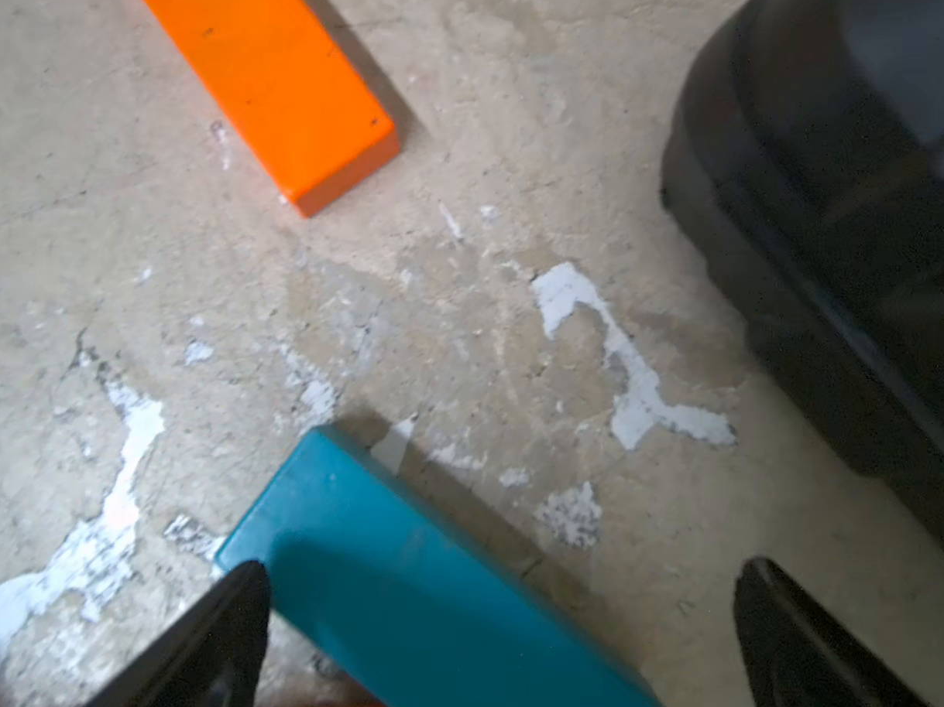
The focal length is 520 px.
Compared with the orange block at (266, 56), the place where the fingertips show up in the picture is lower.
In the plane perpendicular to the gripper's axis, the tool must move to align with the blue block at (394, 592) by 2.1 cm left and 0.5 cm down.
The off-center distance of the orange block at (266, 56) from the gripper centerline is 5.4 cm left.
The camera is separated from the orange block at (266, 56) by 11.7 cm.
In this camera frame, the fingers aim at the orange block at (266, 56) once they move up.
